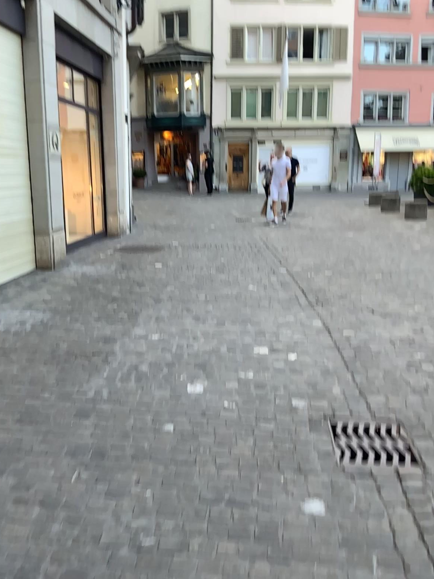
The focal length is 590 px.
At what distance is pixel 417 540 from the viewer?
2145 mm

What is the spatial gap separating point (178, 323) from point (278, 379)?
52.8 inches

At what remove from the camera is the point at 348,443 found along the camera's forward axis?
2.94 m

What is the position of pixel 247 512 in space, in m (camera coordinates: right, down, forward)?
(0.12, 0.86, 2.29)

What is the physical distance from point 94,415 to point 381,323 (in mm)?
2780

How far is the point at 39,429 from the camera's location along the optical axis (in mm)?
2948

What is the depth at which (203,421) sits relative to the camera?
10.3 feet

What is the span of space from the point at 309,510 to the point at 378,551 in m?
0.33

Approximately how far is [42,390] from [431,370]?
250 cm

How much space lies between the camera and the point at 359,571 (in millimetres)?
1969

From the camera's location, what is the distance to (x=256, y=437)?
2977mm

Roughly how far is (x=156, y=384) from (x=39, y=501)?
4.49 ft

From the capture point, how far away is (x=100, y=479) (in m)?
2.50

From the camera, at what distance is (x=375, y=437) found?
300 centimetres

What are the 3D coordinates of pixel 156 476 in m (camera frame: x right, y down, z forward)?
(-0.26, 0.80, 2.54)

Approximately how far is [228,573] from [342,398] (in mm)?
1766

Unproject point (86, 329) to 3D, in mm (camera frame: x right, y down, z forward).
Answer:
(-1039, 315, 4696)

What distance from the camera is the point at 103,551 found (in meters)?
2.02
